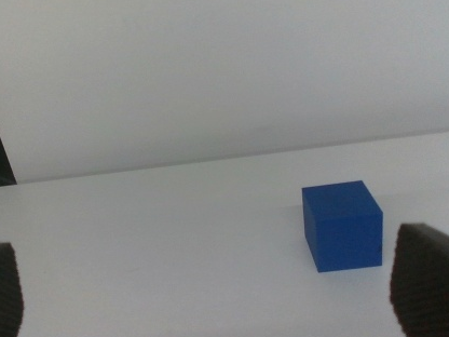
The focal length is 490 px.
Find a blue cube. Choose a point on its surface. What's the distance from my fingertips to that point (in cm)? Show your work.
Where the fingertips would meet: at (201, 277), depth: about 11.9 cm
Blue cube: at (342, 227), depth: about 37.1 cm
Forward = object depth - fingertip depth = 37.1 - 11.9 = 25.2 cm
Right of the fingertips: about 11.5 cm
Down from the fingertips: about 2.7 cm
Straight-line distance = sqrt(forward^2 + right^2 + down^2) = sqrt(25.2^2 + 11.5^2 + 2.7^2) = 27.8 cm
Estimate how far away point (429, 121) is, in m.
0.622
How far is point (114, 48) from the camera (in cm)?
58.6
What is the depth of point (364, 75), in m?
0.597
